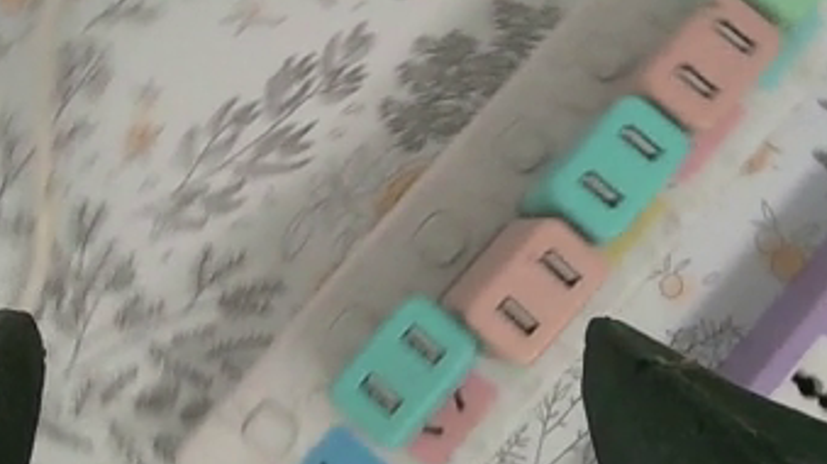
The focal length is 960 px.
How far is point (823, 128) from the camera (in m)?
0.35
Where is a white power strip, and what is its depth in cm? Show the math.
Pixel: (257, 433)
Opposite edges: (459, 135), (634, 288)
Size in the image = sqrt((634 - 459)**2 + (288 - 135)**2) = 232 px
Physical size ~ 7.7 cm
Distance = focal length * physical size / size in the image = 960 * 7.7 / 232 = 31.9 cm
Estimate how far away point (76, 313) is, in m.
0.35
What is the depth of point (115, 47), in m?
0.36
